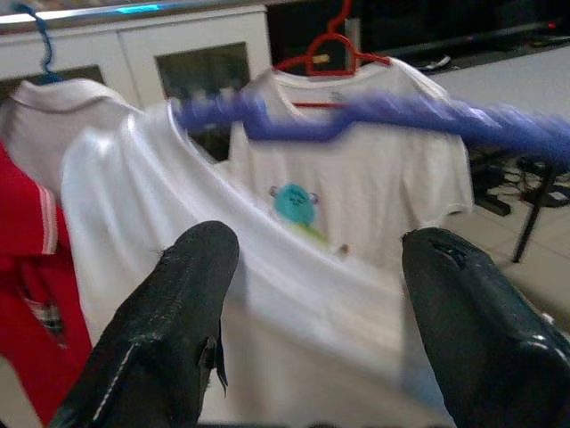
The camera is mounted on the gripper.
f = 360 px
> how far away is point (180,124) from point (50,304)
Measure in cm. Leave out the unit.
40.9
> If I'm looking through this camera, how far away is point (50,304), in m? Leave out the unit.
0.447
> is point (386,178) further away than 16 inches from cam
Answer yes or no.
Yes
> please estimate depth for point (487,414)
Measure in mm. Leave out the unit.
63
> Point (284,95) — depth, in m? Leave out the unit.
0.590
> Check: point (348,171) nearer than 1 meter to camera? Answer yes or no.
Yes
